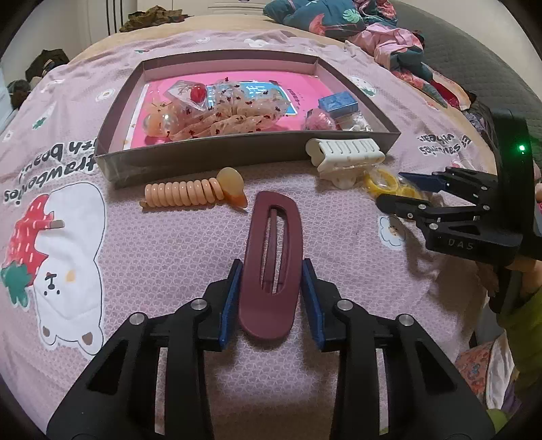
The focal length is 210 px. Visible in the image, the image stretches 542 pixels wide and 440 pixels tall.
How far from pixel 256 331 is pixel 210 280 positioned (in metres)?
0.043

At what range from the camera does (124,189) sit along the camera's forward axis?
0.465ft

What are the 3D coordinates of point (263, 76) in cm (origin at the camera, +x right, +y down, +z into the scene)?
(-1.2, -22.0, 27.5)

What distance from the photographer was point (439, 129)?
319 mm

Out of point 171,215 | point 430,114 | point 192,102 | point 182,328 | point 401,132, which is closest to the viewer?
point 182,328

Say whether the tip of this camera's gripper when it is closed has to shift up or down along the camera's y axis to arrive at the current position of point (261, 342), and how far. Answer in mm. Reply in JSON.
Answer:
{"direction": "down", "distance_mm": 38}

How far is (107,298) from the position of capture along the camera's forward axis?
0.095m

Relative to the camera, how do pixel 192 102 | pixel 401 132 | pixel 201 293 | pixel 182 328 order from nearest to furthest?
1. pixel 182 328
2. pixel 201 293
3. pixel 192 102
4. pixel 401 132

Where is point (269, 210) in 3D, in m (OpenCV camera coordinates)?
(-0.001, -0.004, 0.141)

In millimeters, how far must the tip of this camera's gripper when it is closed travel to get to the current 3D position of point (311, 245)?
34

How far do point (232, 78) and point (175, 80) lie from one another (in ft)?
0.284

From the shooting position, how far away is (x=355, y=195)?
0.585 feet

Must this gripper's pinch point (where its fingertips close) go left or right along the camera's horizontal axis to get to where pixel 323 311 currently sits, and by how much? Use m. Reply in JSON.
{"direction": "right", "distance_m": 0.022}

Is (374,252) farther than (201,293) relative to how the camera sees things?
Yes

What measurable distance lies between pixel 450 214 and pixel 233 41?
0.524 metres

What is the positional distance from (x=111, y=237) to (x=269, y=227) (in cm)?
11.7

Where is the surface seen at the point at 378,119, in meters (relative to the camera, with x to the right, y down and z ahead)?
(0.139, -0.125, 0.222)

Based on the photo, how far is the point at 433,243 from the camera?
4.60 inches

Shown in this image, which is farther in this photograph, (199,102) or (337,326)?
(199,102)

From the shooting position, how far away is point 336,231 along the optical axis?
153mm

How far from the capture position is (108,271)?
0.104 metres

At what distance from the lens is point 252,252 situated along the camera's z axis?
11.7cm

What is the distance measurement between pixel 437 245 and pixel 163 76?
15.53 inches

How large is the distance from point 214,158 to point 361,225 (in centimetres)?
12.9

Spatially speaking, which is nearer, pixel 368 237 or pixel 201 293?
pixel 201 293

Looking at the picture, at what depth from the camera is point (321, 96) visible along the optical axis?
0.883ft

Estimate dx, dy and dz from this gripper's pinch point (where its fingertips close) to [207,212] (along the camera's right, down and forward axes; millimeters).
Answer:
(-45, -38, 13)
